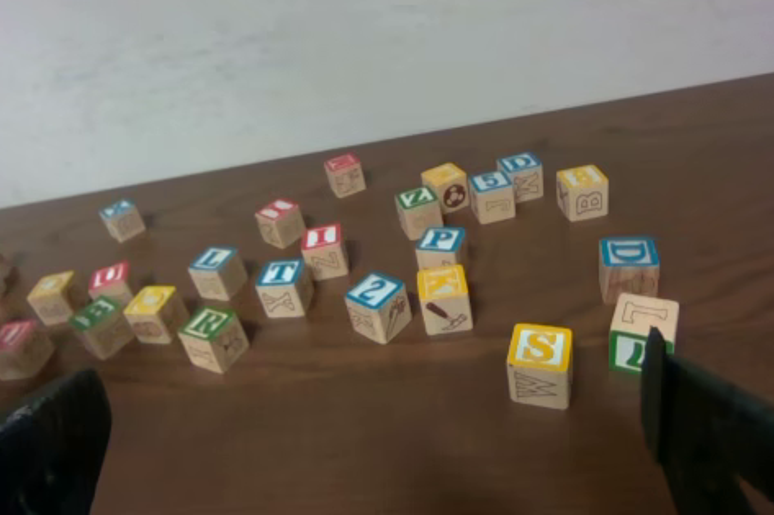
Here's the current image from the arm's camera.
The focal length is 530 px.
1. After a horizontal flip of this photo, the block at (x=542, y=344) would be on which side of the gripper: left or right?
Left.
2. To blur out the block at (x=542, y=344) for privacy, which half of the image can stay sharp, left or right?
Left.
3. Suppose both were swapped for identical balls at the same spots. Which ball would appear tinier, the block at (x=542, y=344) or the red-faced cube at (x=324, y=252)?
The red-faced cube.
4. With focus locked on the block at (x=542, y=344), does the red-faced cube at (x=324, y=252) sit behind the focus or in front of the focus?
Behind the focus.
